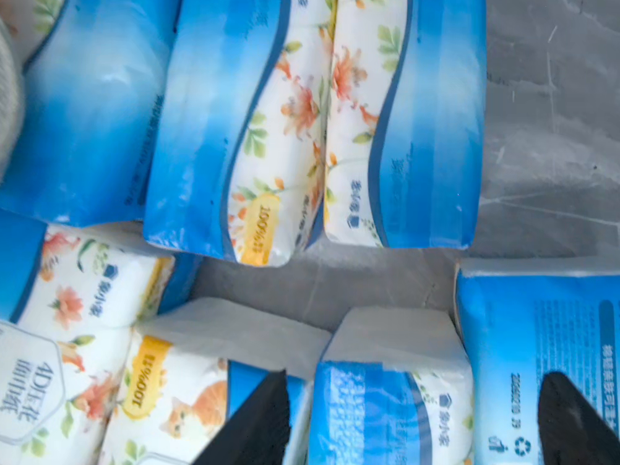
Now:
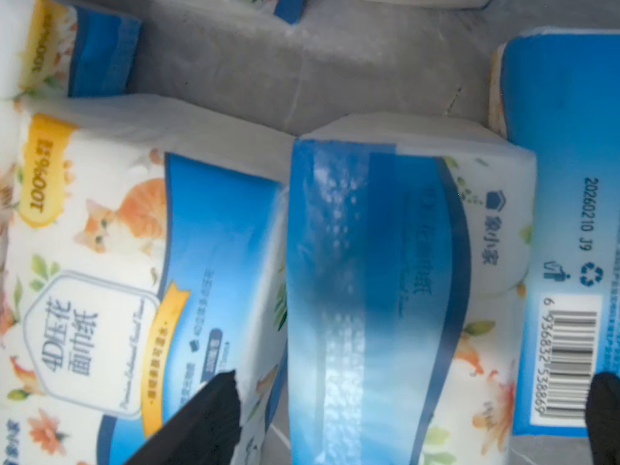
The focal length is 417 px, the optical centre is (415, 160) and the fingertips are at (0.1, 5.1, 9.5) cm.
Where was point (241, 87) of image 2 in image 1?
[272, 287]
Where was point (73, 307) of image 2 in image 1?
out of view
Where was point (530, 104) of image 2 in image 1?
[471, 323]
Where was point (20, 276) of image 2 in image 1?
[114, 457]
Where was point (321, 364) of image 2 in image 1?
out of view
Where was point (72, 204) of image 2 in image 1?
[162, 401]
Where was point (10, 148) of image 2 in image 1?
[123, 359]
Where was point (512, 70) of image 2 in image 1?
[460, 294]
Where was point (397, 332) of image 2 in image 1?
out of view
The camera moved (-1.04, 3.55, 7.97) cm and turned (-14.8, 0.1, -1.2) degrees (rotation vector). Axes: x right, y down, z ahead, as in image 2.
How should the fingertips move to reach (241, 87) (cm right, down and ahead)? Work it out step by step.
Match in image 1: (272, 287)
Lens distortion: small, but non-square pixels can throw off triangulation
Depth by eye ≈ 19.4 cm
Right of the camera ≈ -8.1 cm
Down from the camera ≈ -3.2 cm
Offset = (right, down, depth) - fingertips = (-8.1, -3.2, 19.4) - (0.1, 5.1, 9.5) = (-8.2, -8.3, 9.9) cm
Between the fingers? no
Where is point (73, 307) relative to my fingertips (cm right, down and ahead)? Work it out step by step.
Match in image 1: out of view, so can't triangulate
Depth by eye ≈ 13.5 cm
Right of the camera ≈ -11.1 cm
Down from the camera ≈ 4.5 cm
Offset = (right, down, depth) - fingertips = (-11.1, 4.5, 13.5) - (0.1, 5.1, 9.5) = (-11.2, -0.6, 4.0) cm
Between the fingers? no
